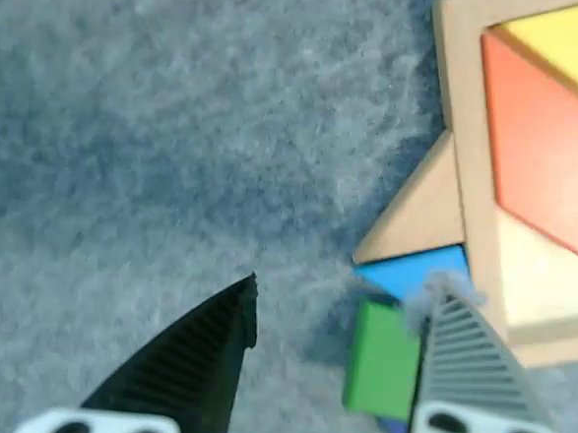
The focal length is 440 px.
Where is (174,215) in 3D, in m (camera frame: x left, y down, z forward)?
(0.039, 0.000, 0.150)

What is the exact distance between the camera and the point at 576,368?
0.530ft

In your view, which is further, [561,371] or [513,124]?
[561,371]

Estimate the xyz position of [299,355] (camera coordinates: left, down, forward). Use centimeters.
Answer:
(-0.4, 5.2, 16.7)

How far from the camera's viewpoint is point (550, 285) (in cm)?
14.8

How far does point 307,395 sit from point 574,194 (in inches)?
4.52

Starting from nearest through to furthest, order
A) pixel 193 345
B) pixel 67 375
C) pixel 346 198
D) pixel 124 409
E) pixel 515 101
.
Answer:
pixel 124 409 < pixel 193 345 < pixel 515 101 < pixel 346 198 < pixel 67 375

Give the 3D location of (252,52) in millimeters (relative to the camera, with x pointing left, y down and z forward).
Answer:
(11, -48, 131)

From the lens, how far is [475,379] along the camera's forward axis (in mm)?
85

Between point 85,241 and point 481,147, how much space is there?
0.434ft

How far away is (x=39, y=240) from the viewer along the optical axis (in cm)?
15.5

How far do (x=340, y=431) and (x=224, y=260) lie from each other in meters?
0.09

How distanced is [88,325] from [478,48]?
6.30 inches

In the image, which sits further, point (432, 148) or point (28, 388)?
point (28, 388)

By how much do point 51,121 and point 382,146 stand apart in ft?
0.34

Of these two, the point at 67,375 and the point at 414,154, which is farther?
the point at 67,375

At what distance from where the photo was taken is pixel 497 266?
5.58 inches

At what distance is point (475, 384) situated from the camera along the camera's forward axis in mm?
84

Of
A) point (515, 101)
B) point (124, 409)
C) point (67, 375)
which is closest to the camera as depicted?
point (124, 409)

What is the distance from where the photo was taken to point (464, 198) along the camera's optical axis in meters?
0.13

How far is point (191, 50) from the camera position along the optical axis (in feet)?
0.43

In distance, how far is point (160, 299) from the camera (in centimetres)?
16.2
